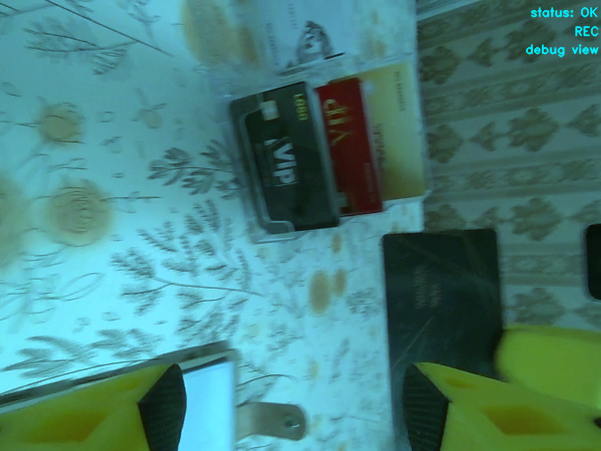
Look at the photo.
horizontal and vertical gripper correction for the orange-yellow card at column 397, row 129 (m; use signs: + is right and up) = 0.072, 0.025
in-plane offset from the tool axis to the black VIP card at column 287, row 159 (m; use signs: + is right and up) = -0.001, 0.010
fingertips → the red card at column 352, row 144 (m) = 0.188
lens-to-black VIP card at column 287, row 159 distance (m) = 0.245
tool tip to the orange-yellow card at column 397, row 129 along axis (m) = 0.196
